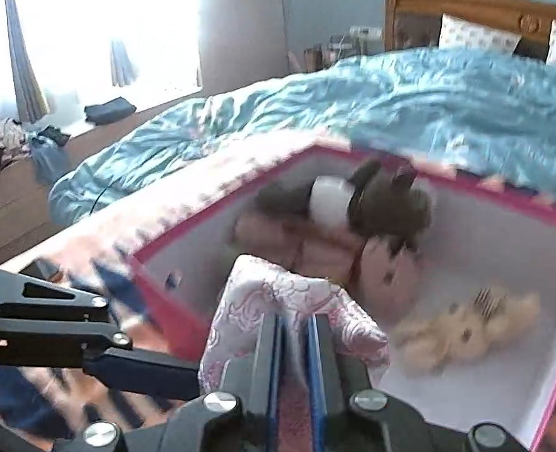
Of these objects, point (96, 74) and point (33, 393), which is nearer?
point (33, 393)

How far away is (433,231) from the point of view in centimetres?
33.4

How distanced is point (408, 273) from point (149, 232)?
0.333 meters

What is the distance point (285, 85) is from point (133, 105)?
117.4 centimetres

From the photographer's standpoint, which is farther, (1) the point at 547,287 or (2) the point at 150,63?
(2) the point at 150,63

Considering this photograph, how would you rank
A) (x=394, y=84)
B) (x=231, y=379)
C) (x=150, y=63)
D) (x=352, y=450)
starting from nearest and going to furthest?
1. (x=352, y=450)
2. (x=231, y=379)
3. (x=394, y=84)
4. (x=150, y=63)

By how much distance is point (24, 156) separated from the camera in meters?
1.711

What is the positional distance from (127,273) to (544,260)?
0.421 m

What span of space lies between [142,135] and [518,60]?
1521mm

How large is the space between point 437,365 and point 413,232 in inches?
4.30

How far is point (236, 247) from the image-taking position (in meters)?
0.347

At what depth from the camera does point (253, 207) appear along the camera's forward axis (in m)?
0.353

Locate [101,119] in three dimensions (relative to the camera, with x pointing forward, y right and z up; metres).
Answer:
(2.037, -1.027, 0.618)

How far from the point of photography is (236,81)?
8.451ft

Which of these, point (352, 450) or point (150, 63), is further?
point (150, 63)

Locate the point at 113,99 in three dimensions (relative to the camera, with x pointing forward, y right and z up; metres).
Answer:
(2.178, -1.031, 0.783)

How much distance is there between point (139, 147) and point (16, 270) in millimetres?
702

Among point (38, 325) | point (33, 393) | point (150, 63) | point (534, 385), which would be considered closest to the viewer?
point (38, 325)

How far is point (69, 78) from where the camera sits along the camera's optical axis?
201.3 cm

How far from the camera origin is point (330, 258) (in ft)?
1.069

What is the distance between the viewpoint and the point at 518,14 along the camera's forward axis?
1.443 m

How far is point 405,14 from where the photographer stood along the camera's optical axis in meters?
1.909

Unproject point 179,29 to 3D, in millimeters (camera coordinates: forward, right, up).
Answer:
(2259, -656, 1287)
